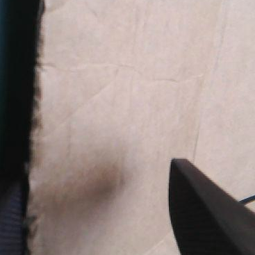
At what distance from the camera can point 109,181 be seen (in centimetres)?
13.8

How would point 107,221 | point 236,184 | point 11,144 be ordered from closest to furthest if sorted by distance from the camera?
point 11,144
point 107,221
point 236,184

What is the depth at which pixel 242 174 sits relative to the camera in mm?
224

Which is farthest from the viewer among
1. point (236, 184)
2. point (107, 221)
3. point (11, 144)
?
point (236, 184)

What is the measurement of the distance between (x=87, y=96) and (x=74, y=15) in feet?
0.091

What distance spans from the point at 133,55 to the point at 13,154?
0.055 m

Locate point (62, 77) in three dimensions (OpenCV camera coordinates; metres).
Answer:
(-0.020, -0.016, 0.105)

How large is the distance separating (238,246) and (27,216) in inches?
2.56

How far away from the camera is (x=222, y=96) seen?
17.8 cm

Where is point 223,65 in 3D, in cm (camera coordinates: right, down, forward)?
(4.6, -3.0, 16.9)

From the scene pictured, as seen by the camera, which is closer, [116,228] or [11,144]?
[11,144]

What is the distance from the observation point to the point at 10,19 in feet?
0.301

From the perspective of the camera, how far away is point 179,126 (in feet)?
0.528

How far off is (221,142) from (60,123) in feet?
0.363

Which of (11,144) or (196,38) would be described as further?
(196,38)

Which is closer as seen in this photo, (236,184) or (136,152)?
(136,152)

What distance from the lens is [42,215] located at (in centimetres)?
11.8

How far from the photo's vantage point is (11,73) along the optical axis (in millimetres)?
98

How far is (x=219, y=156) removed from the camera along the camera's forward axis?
0.648 feet

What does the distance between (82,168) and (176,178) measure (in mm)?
34

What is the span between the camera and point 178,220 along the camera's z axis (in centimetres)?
11.2

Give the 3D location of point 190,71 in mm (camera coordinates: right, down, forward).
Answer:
(28, -25, 153)

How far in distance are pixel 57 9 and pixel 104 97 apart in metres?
0.036
